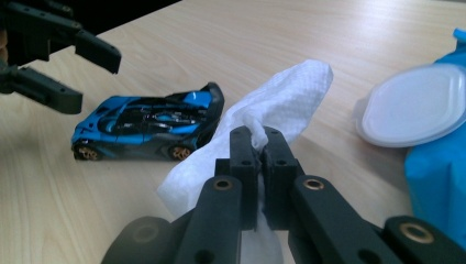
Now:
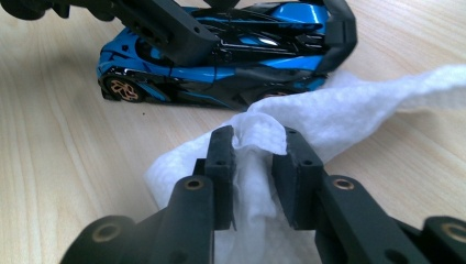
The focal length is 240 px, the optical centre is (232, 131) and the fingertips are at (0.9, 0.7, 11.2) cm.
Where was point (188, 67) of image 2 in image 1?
[126, 135]
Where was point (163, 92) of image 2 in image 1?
[113, 152]
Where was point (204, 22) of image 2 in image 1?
[137, 108]
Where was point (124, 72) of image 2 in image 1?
[87, 141]
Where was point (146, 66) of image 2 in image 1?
[102, 136]
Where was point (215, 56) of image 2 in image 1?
[143, 127]
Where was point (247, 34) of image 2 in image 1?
[162, 113]
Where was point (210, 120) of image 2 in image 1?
[151, 168]
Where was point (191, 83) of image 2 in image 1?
[128, 144]
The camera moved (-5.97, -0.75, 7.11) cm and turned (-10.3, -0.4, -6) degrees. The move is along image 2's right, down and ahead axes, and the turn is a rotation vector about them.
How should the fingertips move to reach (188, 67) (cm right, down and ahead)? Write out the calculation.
Same point in image 1: (126, 135)
Lens distortion: small
With the camera's turn undone = (126, 135) rotated by (10.3, 0.4, 6) degrees = (129, 80)
Disparity in x = 129 − 188 = -59 px
Pixels from centre = 129 − 232 = -103 px
Depth = (focal length × move right − pixels from centre × move ahead) ÷ disparity = (240 × (-5.97) − (-103) × 7.11) ÷ (-59) = (-1432.8 − (-732.33)) ÷ (-59) = -700.47 ÷ (-59) = 11.9 cm
Right of the camera = (x − centre x) × depth ÷ focal length = (188 − 232) × 11.9 ÷ 240 = -2.2 cm
Down from the camera = (y − centre y) × depth ÷ focal length = (67 − 131) × 11.9 ÷ 240 = -3.2 cm
From the fingertips = (right, down, depth) − fingertips = (-2.2, -3.2, 11.9) − (0.9, 0.7, 11.2) = (-3.1, -3.9, 0.7) cm
If I closed now, would that point be between the fingertips? no
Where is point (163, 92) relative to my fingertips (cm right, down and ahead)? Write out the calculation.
Same point in image 1: (113, 152)
Lens distortion: small
With the camera's turn undone = (113, 152) rotated by (10.3, 0.4, 6) degrees = (115, 96)
Disparity in x = 115 − 163 = -48 px
Pixels from centre = 115 − 232 = -117 px
Depth = (focal length × move right − pixels from centre × move ahead) ÷ disparity = (240 × (-5.97) − (-117) × 7.11) ÷ (-48) = (-1432.8 − (-831.87)) ÷ (-48) = -600.93 ÷ (-48) = 12.5 cm
Right of the camera = (x − centre x) × depth ÷ focal length = (163 − 232) × 12.5 ÷ 240 = -3.6 cm
Down from the camera = (y − centre y) × depth ÷ focal length = (92 − 131) × 12.5 ÷ 240 = -2.0 cm
From the fingertips = (right, down, depth) − fingertips = (-3.6, -2.0, 12.5) − (0.9, 0.7, 11.2) = (-4.5, -2.7, 1.3) cm
If I closed now, would that point be between the fingertips? no
